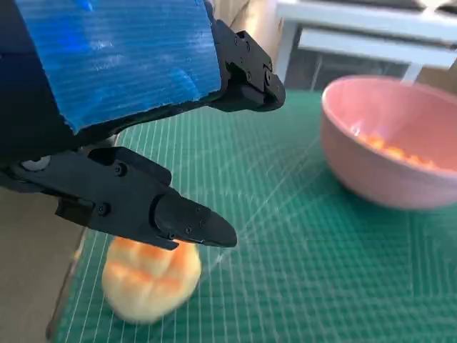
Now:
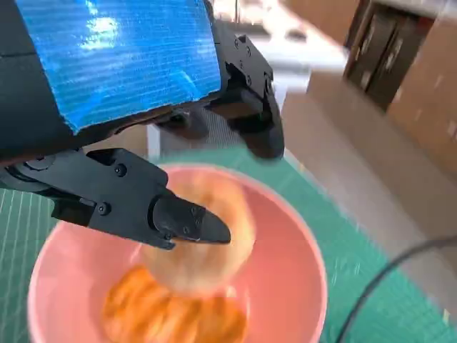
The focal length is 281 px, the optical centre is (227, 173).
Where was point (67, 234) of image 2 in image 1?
[326, 101]
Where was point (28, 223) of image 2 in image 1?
[249, 118]
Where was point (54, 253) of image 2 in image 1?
[324, 107]
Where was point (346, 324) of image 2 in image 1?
out of view
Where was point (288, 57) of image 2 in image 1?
[438, 31]
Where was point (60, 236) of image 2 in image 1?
[325, 100]
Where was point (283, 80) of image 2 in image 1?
[425, 55]
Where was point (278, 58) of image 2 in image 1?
[426, 32]
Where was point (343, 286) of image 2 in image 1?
out of view
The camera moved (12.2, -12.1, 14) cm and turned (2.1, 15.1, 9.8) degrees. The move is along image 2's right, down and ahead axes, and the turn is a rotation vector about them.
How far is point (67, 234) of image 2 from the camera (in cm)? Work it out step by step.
In image 1: (326, 101)
Lens distortion: small
With the camera's turn undone = (326, 101) rotated by (-2.1, -15.1, -9.8) degrees = (236, 106)
Disparity in x = 236 - 67 = 169 px
Pixels from centre = 236 - 227 = 9 px
Depth = (focal length * move right - pixels from centre * move ahead) / disparity = (281 * 12.2 - 9 * 14) / 169 = (3428.2 - 126) / 169 = 3302.2 / 169 = 19.5 cm
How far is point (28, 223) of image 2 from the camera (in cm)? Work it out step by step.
In image 1: (249, 118)
Lens distortion: small
With the camera's turn undone = (249, 118) rotated by (-2.1, -15.1, -9.8) degrees = (166, 131)
Disparity in x = 166 - 28 = 138 px
Pixels from centre = 166 - 227 = -61 px
Depth = (focal length * move right - pixels from centre * move ahead) / disparity = (281 * 12.2 - (-61) * 14) / 138 = (3428.2 - (-854)) / 138 = 4282.2 / 138 = 31.0 cm
